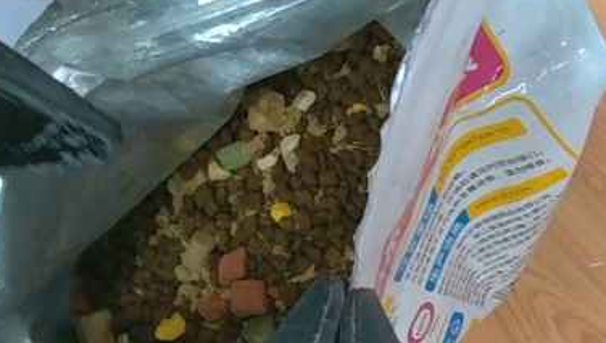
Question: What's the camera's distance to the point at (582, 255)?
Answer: Close to 38.2 cm.

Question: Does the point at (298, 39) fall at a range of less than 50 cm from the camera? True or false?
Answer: True.

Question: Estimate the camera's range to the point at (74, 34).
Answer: That's 19.5 cm.

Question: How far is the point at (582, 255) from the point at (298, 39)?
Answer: Best guess: 26.4 cm.

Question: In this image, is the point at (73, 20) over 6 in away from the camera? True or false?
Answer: True.

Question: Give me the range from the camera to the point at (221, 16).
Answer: It's 18.5 cm away.

